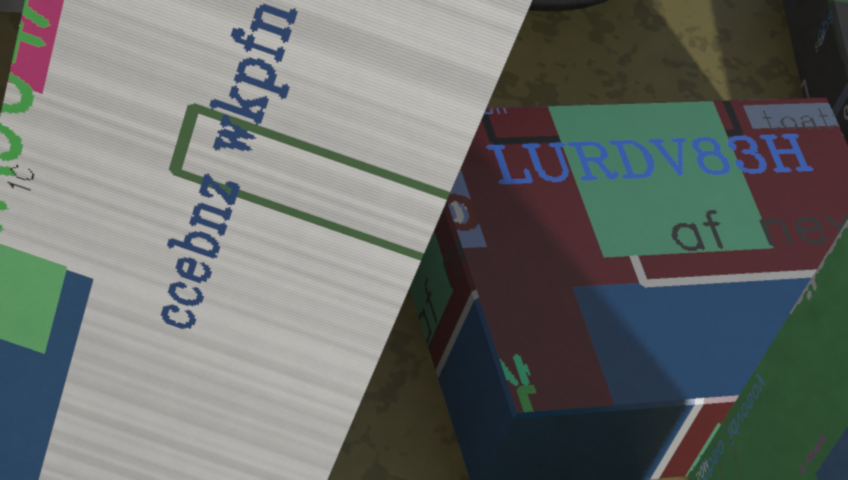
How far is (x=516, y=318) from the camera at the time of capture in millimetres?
502

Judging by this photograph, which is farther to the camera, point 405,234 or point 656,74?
point 656,74

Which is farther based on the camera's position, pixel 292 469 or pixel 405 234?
pixel 292 469

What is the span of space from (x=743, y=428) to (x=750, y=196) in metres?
0.158

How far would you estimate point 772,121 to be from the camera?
0.555m

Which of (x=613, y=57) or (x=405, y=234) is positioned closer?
(x=405, y=234)

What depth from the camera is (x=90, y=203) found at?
330 millimetres

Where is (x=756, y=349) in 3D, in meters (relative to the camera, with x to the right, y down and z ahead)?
(0.066, 0.022, 0.514)

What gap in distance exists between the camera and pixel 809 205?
54.2 centimetres

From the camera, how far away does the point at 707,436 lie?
514mm

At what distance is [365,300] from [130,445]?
0.172 feet

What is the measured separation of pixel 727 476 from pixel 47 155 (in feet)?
0.403

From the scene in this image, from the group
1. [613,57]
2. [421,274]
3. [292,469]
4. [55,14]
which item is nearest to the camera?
[55,14]

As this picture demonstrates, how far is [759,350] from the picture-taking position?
1.685ft

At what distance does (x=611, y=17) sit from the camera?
60.3cm

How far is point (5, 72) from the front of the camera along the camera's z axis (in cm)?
54.5

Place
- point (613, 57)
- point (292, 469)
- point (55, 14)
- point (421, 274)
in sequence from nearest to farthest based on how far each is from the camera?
point (55, 14)
point (292, 469)
point (421, 274)
point (613, 57)

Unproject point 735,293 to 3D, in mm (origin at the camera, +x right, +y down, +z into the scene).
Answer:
(62, 11, 521)

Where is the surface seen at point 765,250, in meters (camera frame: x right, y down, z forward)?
(0.070, 0.002, 0.531)

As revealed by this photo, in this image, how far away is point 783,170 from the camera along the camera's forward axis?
54.7 centimetres

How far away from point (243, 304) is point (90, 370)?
3.0 centimetres

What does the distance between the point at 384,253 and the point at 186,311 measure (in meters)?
0.032

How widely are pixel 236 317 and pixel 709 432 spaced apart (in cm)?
19.2
